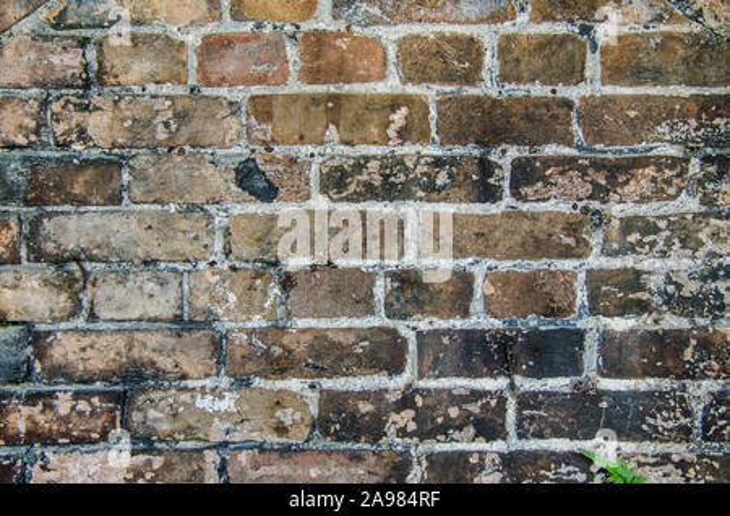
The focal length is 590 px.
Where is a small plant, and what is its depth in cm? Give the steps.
Location: (615, 469)
Endpoints: (581, 451), (643, 482)
Size in pixels = √((643 − 581)² + (482 − 451)²) = 69 px
Physical size ≈ 8.1 cm
Distance from the camera = focal length × physical size / size in pixels = 590 × 8.1 / 69 = 69.3 cm
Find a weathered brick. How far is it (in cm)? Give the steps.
Location: (122, 237)
Endpoints: (30, 237), (211, 236)
Size in pixels = √((211 − 30)² + (237 − 236)²) = 181 px
Physical size ≈ 21.0 cm
Distance from the camera = focal length × physical size / size in pixels = 590 × 21.0 / 181 = 68.5 cm
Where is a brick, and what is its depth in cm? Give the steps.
Location: (145, 122)
Endpoints: (52, 120), (239, 122)
Size in pixels = √((239 − 52)² + (122 − 120)²) = 187 px
Physical size ≈ 21.5 cm
Distance from the camera = focal length × physical size / size in pixels = 590 × 21.5 / 187 = 67.8 cm
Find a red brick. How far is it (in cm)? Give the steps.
Location: (338, 119)
Endpoints: (249, 119), (427, 119)
Size in pixels = 427 − 249 = 178 px
Physical size ≈ 20.6 cm
Distance from the camera = focal length × physical size / size in pixels = 590 × 20.6 / 178 = 68.3 cm
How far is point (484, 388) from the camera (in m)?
0.699
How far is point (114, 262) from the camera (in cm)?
68.7
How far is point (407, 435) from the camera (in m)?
0.699
